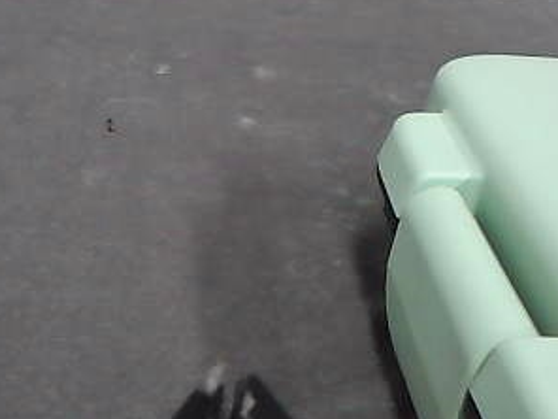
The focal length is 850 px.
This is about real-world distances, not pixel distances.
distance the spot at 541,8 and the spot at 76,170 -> 43.4 centimetres
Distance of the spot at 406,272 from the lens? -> 28.2 centimetres
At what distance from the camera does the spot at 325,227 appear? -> 38.8 centimetres
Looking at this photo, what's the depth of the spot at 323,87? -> 51.9 centimetres
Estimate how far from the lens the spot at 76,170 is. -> 40.7 centimetres
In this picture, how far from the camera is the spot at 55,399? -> 28.3 centimetres
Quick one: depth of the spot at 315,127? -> 47.3 centimetres
